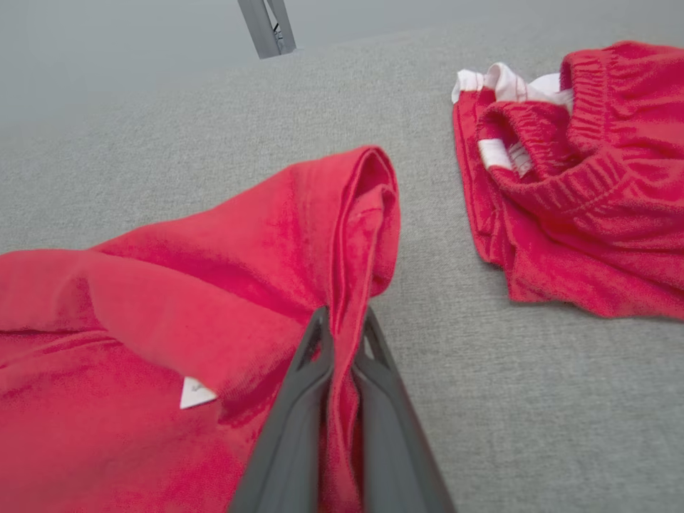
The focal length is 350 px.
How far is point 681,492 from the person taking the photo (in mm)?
110

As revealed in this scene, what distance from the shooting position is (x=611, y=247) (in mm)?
140

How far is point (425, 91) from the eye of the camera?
0.841 feet

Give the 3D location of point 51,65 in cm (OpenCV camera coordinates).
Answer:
(-51.9, -34.2, 62.8)

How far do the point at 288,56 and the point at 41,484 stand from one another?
13.82 inches

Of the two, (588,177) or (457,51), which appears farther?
(457,51)

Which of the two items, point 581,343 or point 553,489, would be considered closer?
point 553,489

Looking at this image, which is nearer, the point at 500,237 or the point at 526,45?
the point at 500,237

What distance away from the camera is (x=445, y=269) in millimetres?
167

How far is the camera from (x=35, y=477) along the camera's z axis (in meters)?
0.129

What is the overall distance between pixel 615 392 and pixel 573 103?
5.10 inches

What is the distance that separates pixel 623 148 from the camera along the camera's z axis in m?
0.158

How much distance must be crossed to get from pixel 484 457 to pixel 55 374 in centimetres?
18.9

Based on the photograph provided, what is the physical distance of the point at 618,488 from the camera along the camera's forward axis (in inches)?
4.49

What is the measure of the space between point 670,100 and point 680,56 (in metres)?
0.025

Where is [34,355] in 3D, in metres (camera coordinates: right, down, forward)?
(-0.148, 0.047, 0.161)

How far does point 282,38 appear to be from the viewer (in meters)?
0.612

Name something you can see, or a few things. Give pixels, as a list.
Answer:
- small white tag (195, 393)
